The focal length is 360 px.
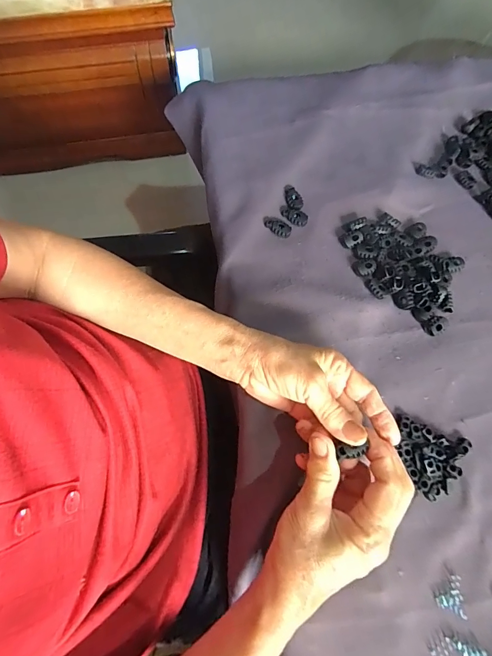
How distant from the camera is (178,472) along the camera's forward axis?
0.33 meters

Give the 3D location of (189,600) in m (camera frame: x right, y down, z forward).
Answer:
(-0.056, 0.244, 0.375)

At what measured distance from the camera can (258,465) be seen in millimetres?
335

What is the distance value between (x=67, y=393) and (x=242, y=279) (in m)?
0.20

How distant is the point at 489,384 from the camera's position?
1.199 ft

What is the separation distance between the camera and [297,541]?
0.875 ft

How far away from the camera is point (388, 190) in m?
0.41

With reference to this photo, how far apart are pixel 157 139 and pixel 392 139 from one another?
0.77 m

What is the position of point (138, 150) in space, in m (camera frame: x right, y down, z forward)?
(-0.326, -0.548, 0.997)

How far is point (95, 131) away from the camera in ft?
2.93

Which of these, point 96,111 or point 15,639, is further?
point 96,111

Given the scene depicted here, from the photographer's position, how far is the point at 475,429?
35.4cm

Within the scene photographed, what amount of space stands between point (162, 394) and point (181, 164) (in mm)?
935

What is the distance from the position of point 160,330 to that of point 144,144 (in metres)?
0.90

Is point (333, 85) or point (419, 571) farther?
point (333, 85)

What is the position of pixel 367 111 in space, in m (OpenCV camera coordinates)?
(0.157, -0.287, 0.439)

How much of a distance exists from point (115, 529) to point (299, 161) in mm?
402

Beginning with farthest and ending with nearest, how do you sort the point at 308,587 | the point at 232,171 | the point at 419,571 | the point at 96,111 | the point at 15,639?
the point at 96,111 > the point at 232,171 > the point at 419,571 > the point at 308,587 > the point at 15,639

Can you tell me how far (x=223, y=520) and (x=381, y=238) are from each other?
334 mm

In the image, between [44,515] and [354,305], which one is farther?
[354,305]

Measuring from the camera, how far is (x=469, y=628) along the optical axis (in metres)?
0.32

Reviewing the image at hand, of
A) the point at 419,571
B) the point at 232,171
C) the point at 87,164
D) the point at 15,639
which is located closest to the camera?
the point at 15,639

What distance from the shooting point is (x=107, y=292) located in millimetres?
301
